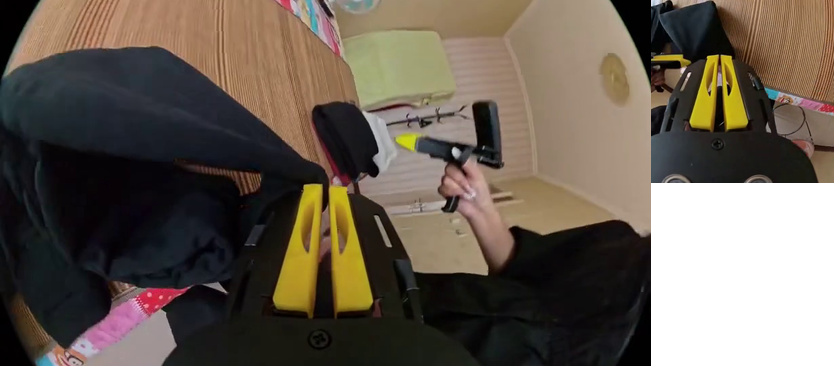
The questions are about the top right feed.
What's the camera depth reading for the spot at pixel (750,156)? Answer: 0.052 m
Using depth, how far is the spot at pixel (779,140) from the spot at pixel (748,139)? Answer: 0.017 m
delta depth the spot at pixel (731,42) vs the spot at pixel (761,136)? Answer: 0.334 m
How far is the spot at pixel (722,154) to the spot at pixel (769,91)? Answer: 0.380 m
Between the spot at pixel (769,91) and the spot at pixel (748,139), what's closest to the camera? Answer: the spot at pixel (748,139)
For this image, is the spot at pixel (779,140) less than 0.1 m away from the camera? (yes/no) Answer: yes
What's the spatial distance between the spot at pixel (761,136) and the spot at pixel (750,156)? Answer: 0.012 m
